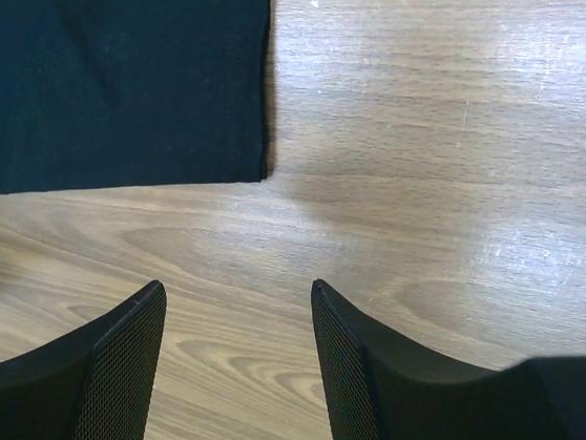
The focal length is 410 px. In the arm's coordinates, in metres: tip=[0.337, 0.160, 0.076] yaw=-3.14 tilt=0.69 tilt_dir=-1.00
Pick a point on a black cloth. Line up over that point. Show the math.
Black cloth: at (55, 84)
Spot straight below the gripper: (291, 238)
Gap right in the picture ≈ -0.136 m
Gap up in the picture ≈ 0.076 m
Picture right, in the arm's axes = (cos(yaw), sin(yaw)) = (cos(-3.14), sin(-3.14)) = (-1.000, -0.002)
Picture up, in the arm's axes = (-sin(yaw), cos(yaw)) = (0.002, -1.000)
Move = gap right · picture right + gap up · picture up = -0.136 · (-1.000, -0.002) + 0.076 · (0.002, -1.000) = (0.136, -0.076) m
Goal = tip + move = (0.337, 0.160) + (0.136, -0.076) = (0.473, 0.084) m
Length of the move = √(0.136² + (-0.076)²) = 0.156 m
Already lined up (within 0.02 m)? 0.156 ≥ 0.02, so no
